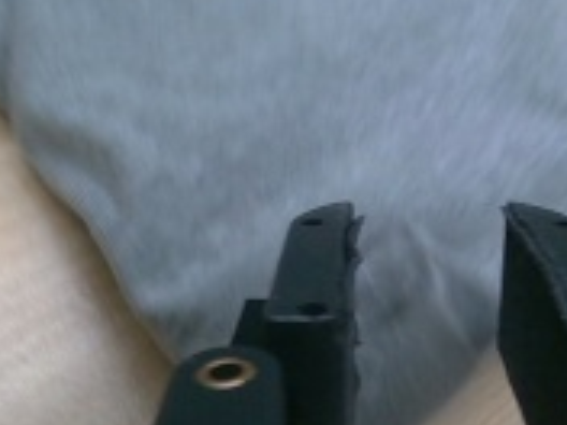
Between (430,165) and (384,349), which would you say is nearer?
(384,349)

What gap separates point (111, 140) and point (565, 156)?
0.405ft

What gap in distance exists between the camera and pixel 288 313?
0.251 feet

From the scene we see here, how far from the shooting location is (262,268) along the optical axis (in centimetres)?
13.8

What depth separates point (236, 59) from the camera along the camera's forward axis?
0.575 ft

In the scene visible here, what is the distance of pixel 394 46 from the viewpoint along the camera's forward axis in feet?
0.630

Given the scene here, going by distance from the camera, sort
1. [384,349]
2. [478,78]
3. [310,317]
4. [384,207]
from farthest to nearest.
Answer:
[478,78] > [384,207] > [384,349] > [310,317]

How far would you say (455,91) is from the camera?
0.627 ft

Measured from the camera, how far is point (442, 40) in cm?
19.9

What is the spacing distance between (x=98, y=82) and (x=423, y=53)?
0.089 meters

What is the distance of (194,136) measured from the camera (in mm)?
160

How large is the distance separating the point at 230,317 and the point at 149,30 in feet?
0.264

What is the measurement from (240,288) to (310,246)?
0.042m

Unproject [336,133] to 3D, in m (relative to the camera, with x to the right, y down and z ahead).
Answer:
(0.014, -0.019, 0.172)

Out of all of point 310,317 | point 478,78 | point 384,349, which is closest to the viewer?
point 310,317

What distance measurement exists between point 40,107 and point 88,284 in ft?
0.124

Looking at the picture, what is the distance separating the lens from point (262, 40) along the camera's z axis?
18.0cm

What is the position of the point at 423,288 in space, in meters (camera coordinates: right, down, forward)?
(0.031, 0.017, 0.151)

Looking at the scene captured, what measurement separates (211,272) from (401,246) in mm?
49

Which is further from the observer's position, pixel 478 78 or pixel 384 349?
pixel 478 78

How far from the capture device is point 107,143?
14.6 centimetres

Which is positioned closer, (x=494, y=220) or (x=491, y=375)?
(x=491, y=375)

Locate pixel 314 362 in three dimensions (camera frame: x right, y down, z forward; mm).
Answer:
(4, 16, 76)
